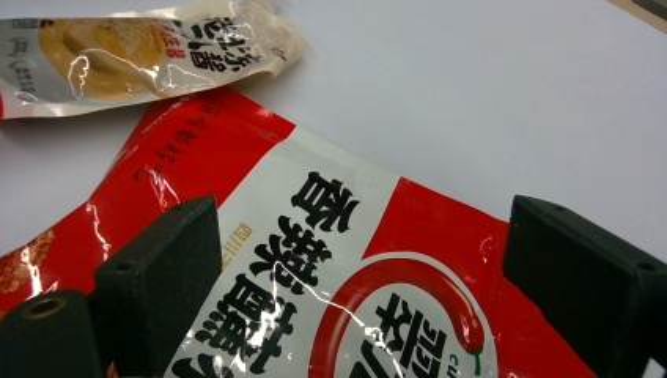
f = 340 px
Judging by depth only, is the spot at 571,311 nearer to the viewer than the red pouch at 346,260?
Yes.
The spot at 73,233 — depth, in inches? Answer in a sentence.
From where the picture was taken, the spot at 73,233 is about 4.2in away.
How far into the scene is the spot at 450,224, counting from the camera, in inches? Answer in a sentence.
Looking through the camera, the spot at 450,224 is about 6.2in away.
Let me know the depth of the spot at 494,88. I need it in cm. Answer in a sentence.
In this image, the depth of the spot at 494,88 is roughly 21.9cm.
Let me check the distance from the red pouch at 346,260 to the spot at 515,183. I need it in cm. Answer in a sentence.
Going straight from the red pouch at 346,260 to the spot at 515,183 covers 10.6cm.
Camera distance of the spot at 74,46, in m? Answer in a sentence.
The z-distance from the camera to the spot at 74,46 is 0.148m.
